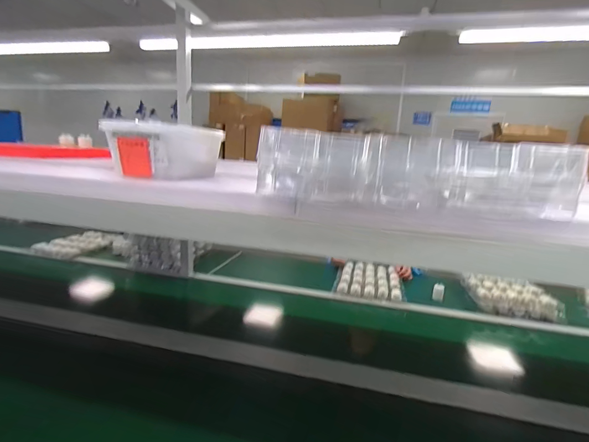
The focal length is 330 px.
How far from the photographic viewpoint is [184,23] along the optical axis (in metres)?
1.260

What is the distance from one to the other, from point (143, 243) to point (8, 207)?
31.64 inches

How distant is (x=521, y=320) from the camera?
3.980 feet

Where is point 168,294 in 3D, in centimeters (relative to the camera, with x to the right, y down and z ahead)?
(-59.5, 34.5, 153.7)

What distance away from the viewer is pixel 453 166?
11.40 inches

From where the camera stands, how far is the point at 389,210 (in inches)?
12.20

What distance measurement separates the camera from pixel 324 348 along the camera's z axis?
2022 mm

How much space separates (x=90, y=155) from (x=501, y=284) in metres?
1.647

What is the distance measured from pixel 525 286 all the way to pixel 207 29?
1.737 meters

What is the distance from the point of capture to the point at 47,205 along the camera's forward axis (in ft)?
2.732

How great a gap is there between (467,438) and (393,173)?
29.11 inches

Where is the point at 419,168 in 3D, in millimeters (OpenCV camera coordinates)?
(112, -47, 291)

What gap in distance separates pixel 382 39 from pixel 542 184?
3.893ft

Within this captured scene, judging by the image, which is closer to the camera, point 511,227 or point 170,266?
point 511,227

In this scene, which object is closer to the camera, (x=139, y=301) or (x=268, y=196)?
(x=268, y=196)

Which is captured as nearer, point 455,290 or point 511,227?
point 511,227

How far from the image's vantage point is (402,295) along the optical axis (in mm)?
1330

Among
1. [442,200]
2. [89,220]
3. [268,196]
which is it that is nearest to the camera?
[442,200]

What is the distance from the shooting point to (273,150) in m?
0.320

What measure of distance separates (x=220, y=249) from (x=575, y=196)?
5.638 feet

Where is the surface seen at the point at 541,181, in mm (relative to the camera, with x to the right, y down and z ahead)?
(212, -34, 281)

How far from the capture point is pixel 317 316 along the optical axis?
205.4cm

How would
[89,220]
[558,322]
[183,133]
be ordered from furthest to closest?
[558,322] > [89,220] > [183,133]
